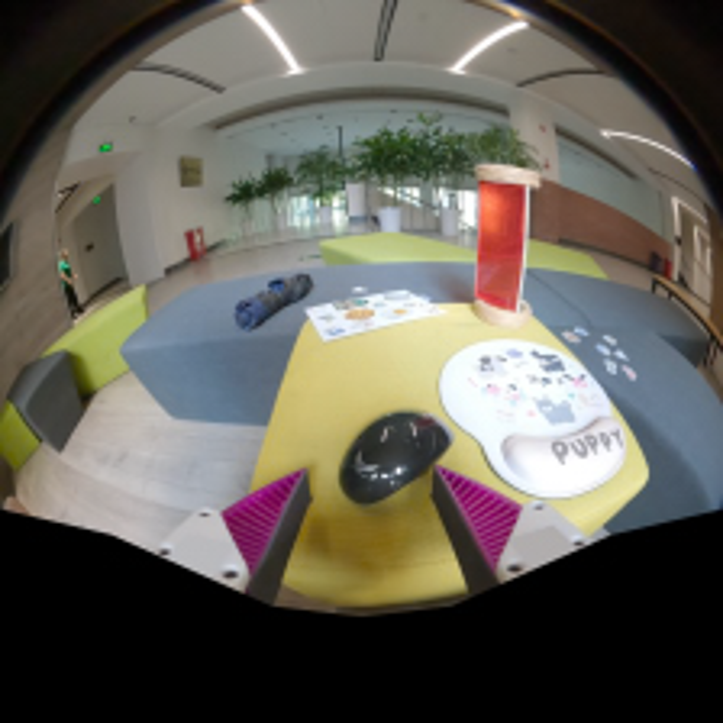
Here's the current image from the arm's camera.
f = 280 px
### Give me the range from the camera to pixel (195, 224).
422.8 cm

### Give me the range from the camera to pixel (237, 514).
9.6 cm

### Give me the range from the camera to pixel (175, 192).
345.6 cm

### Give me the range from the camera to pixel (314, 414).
28.6 cm

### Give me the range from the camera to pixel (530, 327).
40.3 cm

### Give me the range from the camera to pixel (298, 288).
66.1 cm

